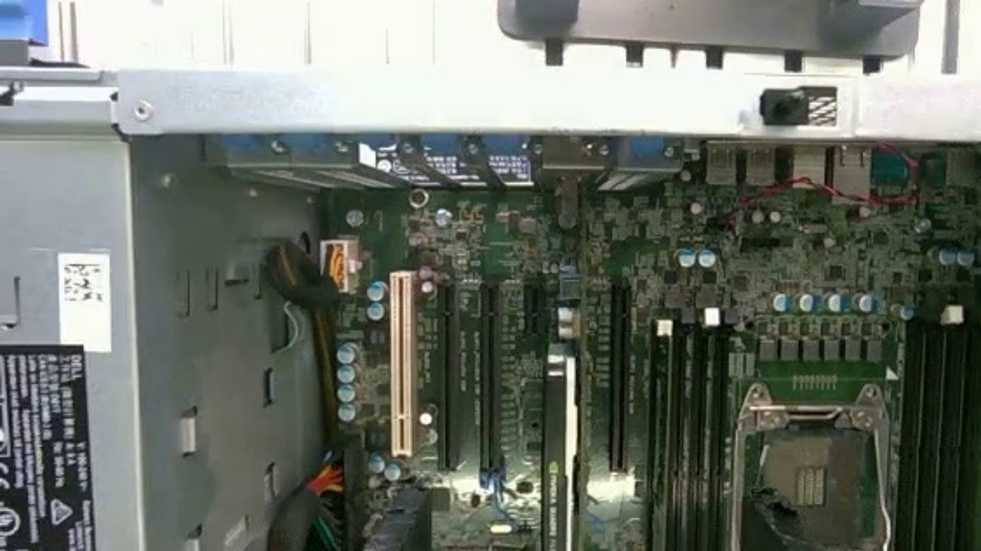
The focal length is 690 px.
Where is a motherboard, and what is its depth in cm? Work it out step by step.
Pixel: (505, 400)
Opposite edges: (340, 418), (901, 418)
Apparent span = 901 - 340 = 561 px
Physical span: about 27.2 cm
Depth = focal length * physical span / apparent span = 690 * 27.2 / 561 = 33.5 cm
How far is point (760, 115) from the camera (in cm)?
17.5
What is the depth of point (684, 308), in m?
0.31
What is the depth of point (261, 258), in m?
0.26
